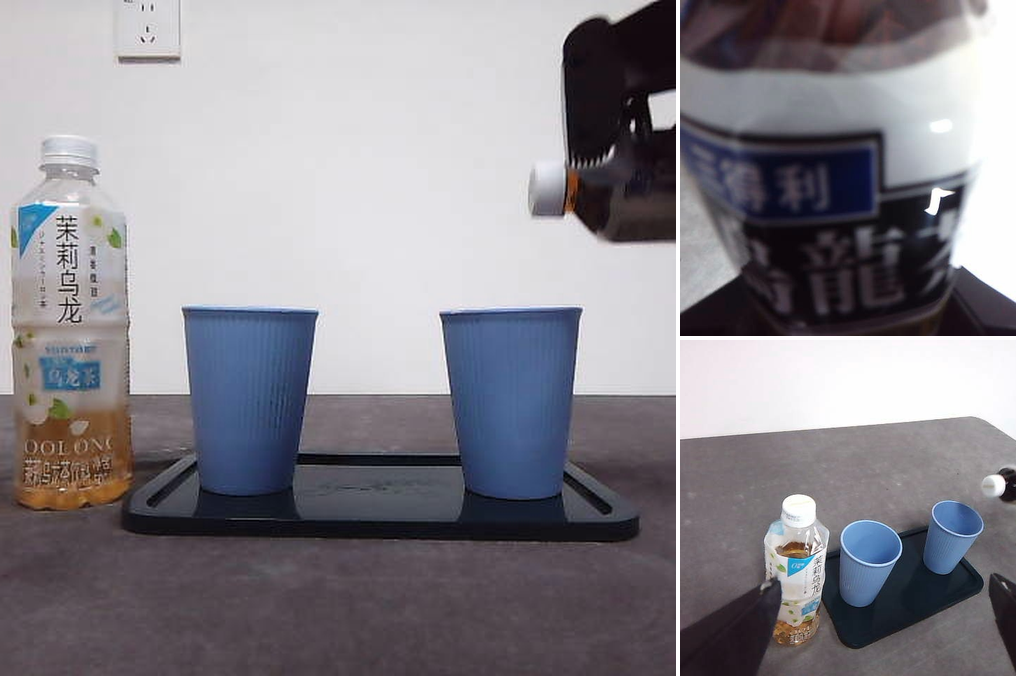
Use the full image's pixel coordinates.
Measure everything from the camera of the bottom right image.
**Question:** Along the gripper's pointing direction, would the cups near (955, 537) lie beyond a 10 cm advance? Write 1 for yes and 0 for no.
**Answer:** 1

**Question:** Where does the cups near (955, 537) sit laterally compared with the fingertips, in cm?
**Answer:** right 10.3

